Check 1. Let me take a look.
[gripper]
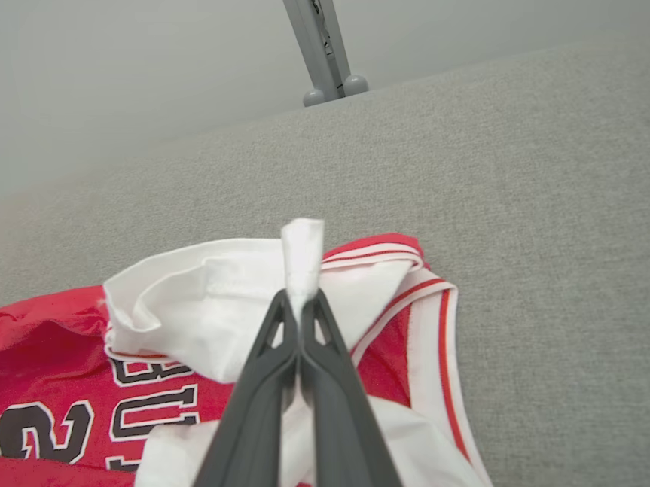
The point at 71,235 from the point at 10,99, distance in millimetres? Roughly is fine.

approx. 588 mm

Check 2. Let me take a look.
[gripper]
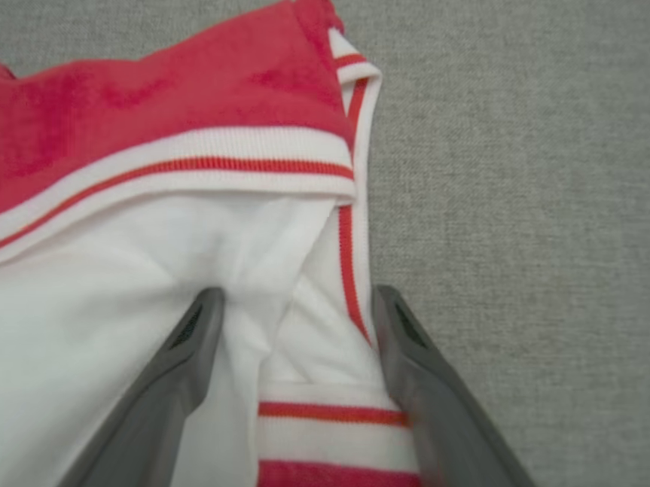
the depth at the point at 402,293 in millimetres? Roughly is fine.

approx. 100 mm

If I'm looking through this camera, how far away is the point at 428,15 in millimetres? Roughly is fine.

approx. 131 mm

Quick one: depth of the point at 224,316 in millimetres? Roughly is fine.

approx. 94 mm

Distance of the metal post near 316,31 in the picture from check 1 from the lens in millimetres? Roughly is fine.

approx. 593 mm

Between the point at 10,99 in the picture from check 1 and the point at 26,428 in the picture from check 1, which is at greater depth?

the point at 10,99 in the picture from check 1

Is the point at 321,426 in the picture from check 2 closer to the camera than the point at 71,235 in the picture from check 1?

yes

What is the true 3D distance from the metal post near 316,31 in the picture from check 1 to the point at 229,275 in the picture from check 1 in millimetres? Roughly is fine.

approx. 562 mm

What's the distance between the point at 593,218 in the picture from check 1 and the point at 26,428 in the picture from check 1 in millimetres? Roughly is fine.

approx. 359 mm

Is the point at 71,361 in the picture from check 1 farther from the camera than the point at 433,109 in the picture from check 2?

yes

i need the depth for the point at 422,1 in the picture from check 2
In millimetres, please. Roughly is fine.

approx. 133 mm

